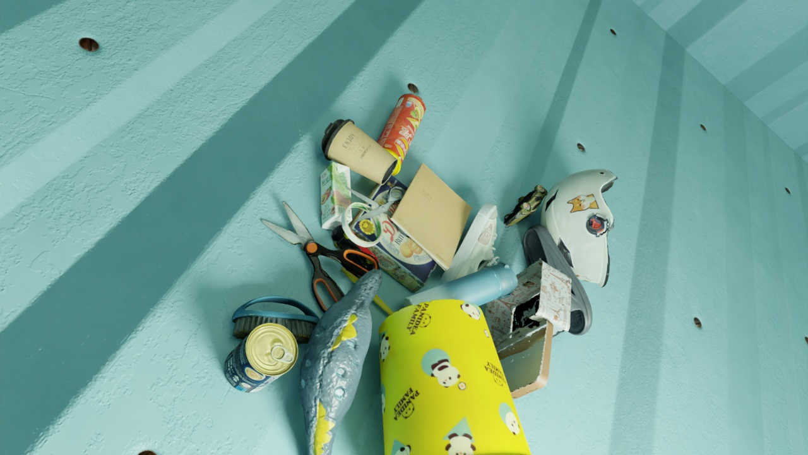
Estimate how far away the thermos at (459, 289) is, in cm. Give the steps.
Edge pixels: (405, 304), (509, 266)
True size across the view: about 20.8 cm
Size in the image = sqrt((509 - 405)^2 + (304 - 266)^2) = 111 px
Focal length: about 580 px
Distance = focal length * true size / size in the image = 580 * 20.8 / 111 = 108.7 cm
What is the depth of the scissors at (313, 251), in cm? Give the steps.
Edge pixels: (268, 221), (336, 302)
True size across the view: about 18.7 cm
Size in the image = sqrt((336 - 268)^2 + (302 - 221)^2) = 106 px
Distance = focal length * true size / size in the image = 580 * 18.7 / 106 = 102.3 cm
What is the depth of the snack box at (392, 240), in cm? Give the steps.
Edge pixels: (376, 186), (418, 290)
True size across the view: about 22.3 cm
Size in the image = sqrt((418 - 376)^2 + (290 - 186)^2) = 112 px
Distance = focal length * true size / size in the image = 580 * 22.3 / 112 = 115.5 cm
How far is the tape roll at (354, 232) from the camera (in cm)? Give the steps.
Edge pixels: (361, 202), (361, 247)
True size across the view: about 8.1 cm
Size in the image = 247 - 202 = 45 px
Distance = focal length * true size / size in the image = 580 * 8.1 / 45 = 104.4 cm
